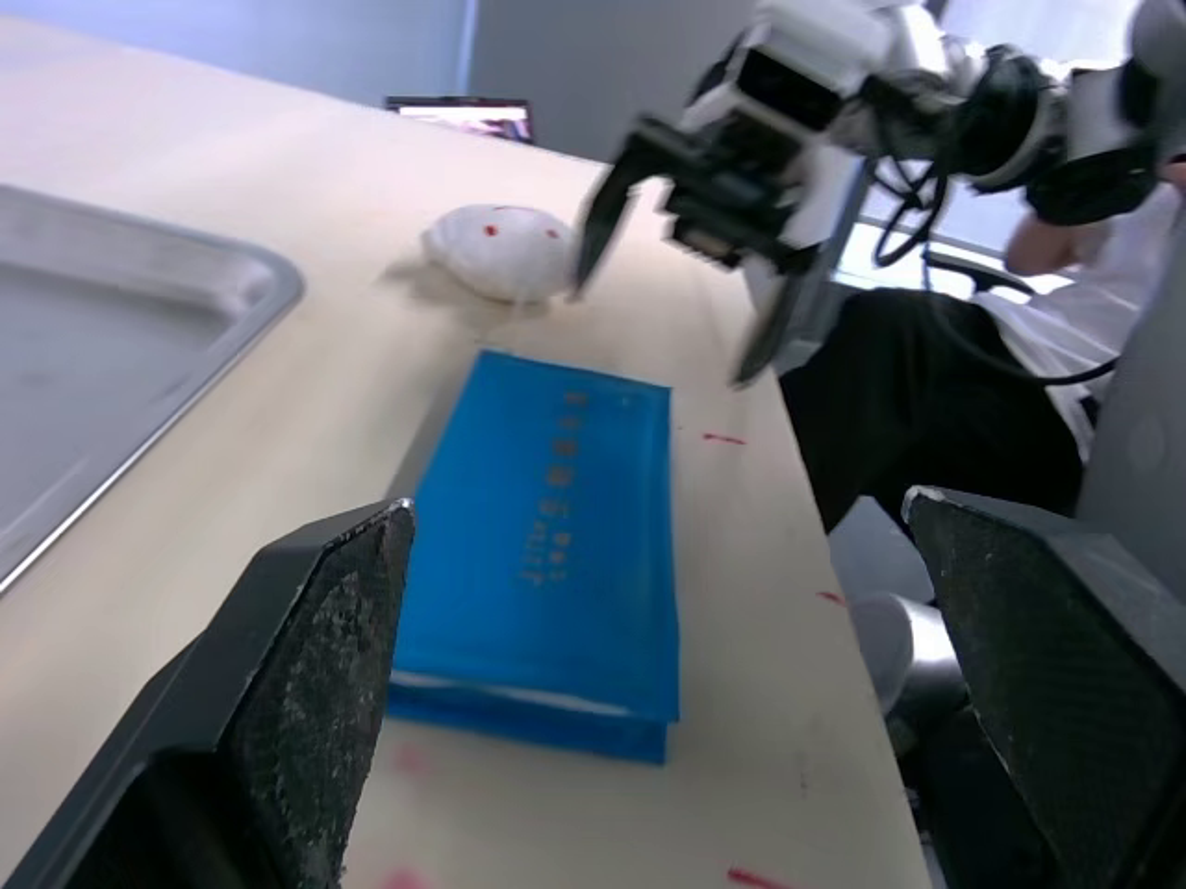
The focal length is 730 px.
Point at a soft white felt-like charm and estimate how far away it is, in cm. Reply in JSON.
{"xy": [508, 250], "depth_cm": 37.8}
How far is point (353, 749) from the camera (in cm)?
7.8
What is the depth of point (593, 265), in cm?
35.9
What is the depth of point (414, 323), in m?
0.360
